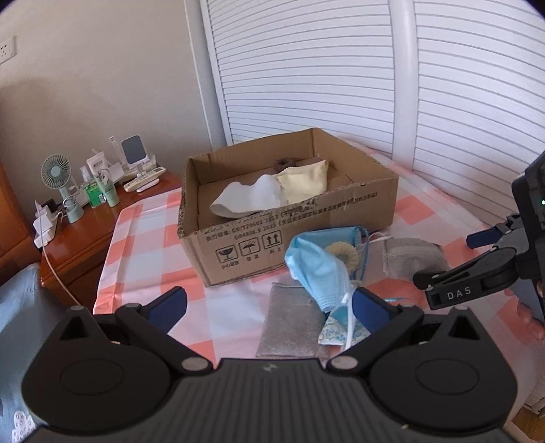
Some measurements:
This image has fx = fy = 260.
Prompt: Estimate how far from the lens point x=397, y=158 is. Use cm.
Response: approx. 47.4 cm

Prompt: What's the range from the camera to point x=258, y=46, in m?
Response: approx. 0.636 m

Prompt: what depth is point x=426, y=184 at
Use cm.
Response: approx. 38.0 cm

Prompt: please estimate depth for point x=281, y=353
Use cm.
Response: approx. 19.9 cm

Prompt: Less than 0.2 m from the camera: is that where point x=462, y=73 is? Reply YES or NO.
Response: NO

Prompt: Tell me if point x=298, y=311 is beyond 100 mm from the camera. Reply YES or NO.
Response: YES

